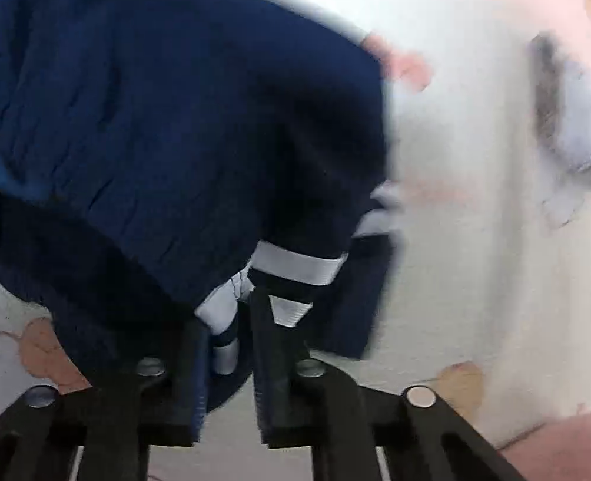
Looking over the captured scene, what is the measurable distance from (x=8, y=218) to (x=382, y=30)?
186 mm

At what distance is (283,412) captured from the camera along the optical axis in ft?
0.227

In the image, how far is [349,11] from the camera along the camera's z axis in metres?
0.152

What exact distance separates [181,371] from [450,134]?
149 mm

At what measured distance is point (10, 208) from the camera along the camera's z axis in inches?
3.84

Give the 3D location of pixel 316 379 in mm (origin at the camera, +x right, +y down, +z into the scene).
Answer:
(6, 31, 76)

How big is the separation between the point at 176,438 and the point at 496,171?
176 millimetres

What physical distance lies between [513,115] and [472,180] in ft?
0.207

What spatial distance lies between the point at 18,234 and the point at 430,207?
0.161 m

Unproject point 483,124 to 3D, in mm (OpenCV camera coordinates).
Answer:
(101, -57, 164)

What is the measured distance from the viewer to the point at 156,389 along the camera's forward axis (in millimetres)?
70

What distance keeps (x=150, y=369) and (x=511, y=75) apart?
241mm

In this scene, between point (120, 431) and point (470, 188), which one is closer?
point (120, 431)

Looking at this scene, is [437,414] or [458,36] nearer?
[437,414]

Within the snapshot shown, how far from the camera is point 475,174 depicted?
0.157 m

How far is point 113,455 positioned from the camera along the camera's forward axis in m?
0.049

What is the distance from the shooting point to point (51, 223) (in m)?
0.101

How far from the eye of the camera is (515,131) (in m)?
0.172

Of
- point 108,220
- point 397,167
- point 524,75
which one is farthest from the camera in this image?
point 524,75

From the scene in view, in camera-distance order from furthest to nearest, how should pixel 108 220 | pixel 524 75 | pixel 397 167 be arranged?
1. pixel 524 75
2. pixel 397 167
3. pixel 108 220

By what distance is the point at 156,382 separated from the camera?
0.071 m

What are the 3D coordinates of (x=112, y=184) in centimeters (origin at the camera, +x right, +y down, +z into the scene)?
(-4.6, -1.4, 8.3)
